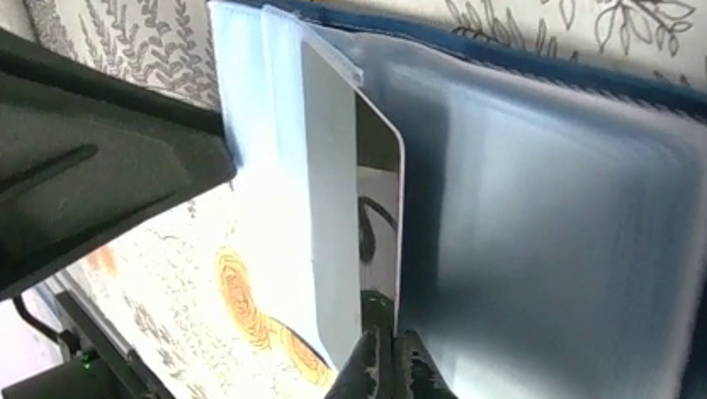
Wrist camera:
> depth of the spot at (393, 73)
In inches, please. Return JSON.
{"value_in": 5.5}
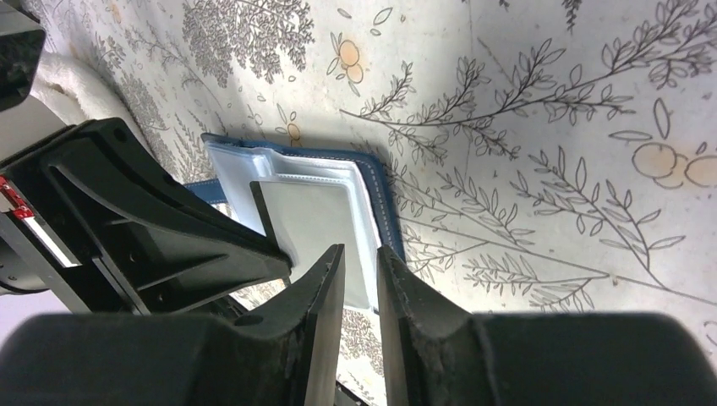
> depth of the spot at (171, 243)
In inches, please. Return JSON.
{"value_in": 7.4}
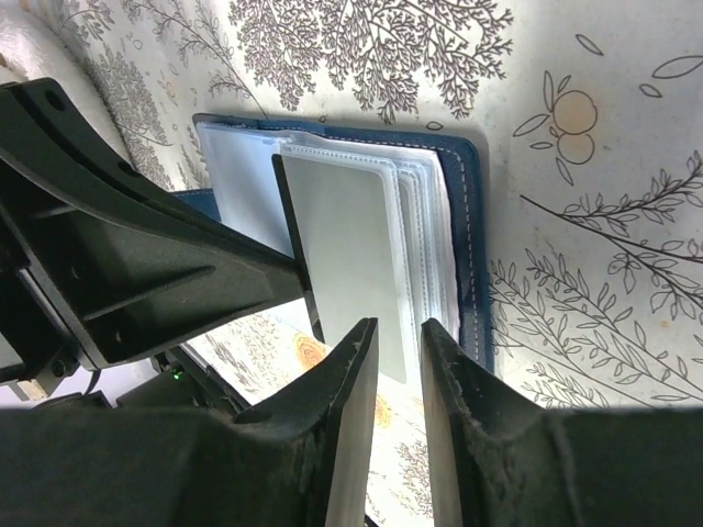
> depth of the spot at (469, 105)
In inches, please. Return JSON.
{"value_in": 4.7}
